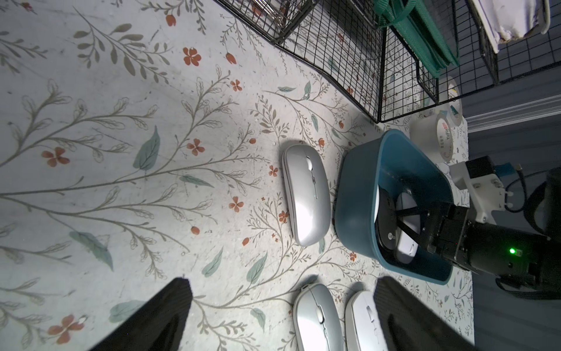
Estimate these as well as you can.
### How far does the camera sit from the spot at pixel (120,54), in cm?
Roughly 15.2 cm from the viewpoint.

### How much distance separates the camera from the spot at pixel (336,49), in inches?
11.9 in, roughly.

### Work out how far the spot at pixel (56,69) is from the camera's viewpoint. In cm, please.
It's roughly 13.2 cm from the lens.

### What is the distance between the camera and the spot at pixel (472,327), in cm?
Its depth is about 52.8 cm.

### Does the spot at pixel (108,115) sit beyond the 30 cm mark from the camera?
nope

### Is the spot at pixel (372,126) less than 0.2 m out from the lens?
nope

